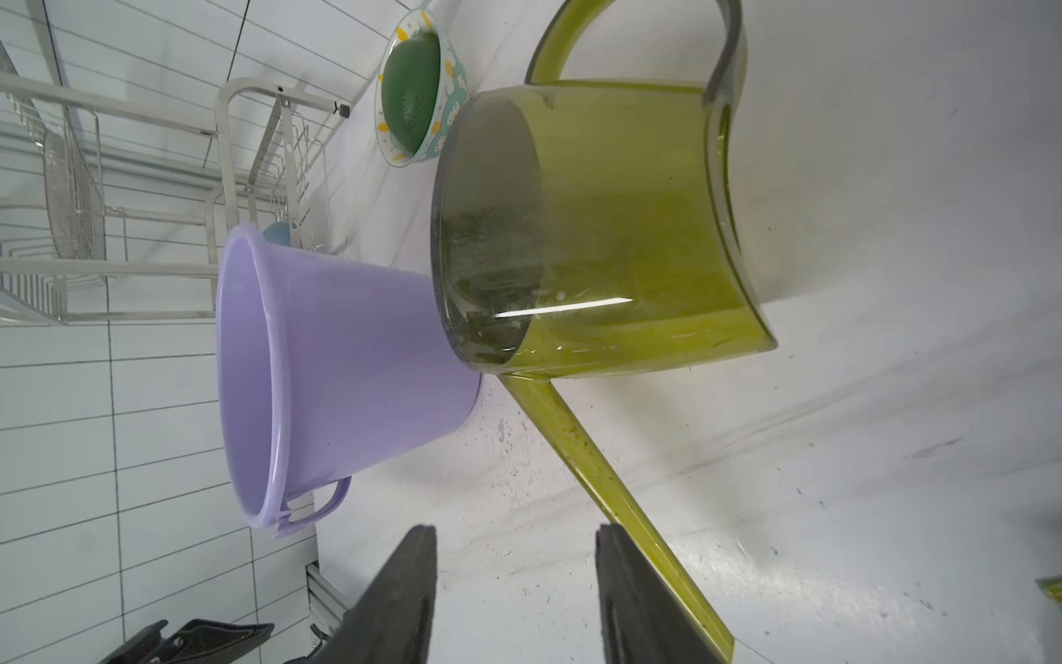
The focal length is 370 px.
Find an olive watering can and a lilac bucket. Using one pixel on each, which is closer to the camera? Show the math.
Olive watering can: pixel (588, 270), depth ≈ 16.8 cm
Lilac bucket: pixel (344, 381), depth ≈ 24.4 cm
Depths: 16.8 < 24.4
Answer: olive watering can
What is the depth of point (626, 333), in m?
0.170
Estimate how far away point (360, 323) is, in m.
0.259
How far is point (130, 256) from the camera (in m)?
0.622
